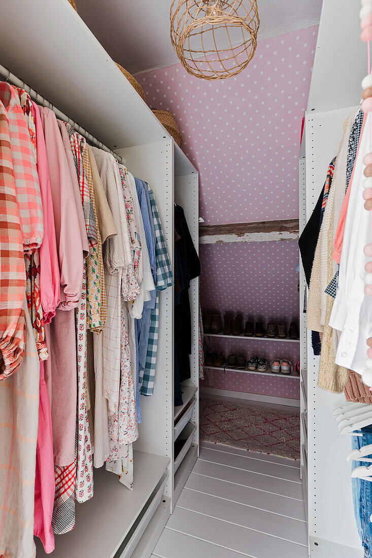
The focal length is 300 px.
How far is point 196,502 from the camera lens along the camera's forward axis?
5.58 ft

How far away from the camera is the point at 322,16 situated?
87cm

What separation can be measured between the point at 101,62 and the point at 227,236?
1621 mm

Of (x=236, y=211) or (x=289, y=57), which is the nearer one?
(x=289, y=57)

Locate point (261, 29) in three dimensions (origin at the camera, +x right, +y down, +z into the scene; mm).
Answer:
(372, -1235, 1477)

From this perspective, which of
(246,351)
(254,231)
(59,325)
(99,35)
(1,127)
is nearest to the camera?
(1,127)

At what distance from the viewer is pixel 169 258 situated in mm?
1574

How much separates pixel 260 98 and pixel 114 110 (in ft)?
2.93

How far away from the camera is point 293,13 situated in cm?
138

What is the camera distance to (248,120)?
181 cm

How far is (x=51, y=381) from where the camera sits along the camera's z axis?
0.87 m

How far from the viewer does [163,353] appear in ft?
5.32

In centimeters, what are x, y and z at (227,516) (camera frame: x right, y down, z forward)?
(22, 129, 162)

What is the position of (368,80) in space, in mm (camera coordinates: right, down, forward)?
(285, -310, 466)

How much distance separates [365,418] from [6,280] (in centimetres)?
118

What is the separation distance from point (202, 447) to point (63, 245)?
6.86 feet

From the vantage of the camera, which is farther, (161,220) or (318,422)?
(161,220)

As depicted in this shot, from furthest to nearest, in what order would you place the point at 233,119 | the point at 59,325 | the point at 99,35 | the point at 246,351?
the point at 246,351 > the point at 233,119 > the point at 99,35 > the point at 59,325

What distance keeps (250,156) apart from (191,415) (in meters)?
1.87

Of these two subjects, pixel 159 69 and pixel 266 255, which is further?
pixel 266 255

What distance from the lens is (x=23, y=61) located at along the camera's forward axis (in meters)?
0.98

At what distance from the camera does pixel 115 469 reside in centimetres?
136

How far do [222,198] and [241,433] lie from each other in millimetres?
1928
